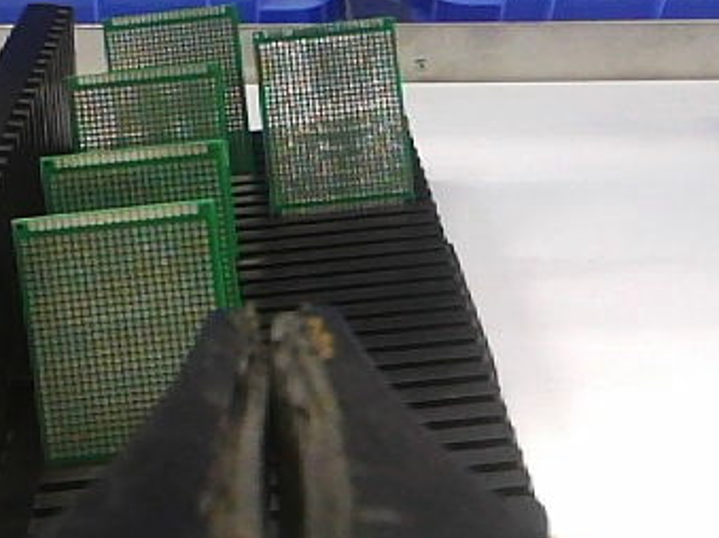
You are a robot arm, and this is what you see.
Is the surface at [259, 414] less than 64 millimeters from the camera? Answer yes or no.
No

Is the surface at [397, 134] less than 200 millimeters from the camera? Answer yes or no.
No

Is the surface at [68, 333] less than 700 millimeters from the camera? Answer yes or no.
Yes

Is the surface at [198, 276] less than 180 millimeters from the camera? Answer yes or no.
No

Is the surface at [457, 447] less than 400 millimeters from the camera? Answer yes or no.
Yes

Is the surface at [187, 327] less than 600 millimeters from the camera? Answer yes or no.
Yes

